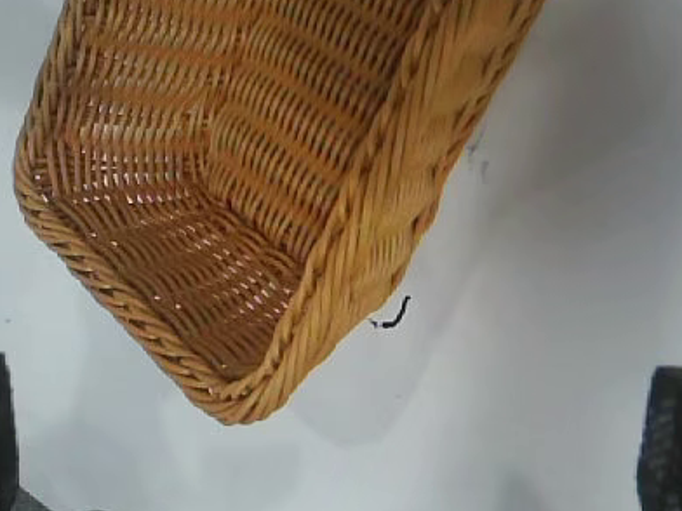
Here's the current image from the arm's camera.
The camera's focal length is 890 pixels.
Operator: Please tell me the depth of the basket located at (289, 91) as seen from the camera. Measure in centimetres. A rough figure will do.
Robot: 40
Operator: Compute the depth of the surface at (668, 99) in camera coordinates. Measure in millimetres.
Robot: 299
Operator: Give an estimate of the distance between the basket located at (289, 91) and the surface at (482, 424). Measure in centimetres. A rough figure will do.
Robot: 17
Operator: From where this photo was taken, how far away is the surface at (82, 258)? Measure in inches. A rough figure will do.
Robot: 14
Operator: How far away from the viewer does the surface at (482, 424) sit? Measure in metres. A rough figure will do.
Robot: 0.35
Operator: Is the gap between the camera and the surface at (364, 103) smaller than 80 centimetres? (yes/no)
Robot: Yes
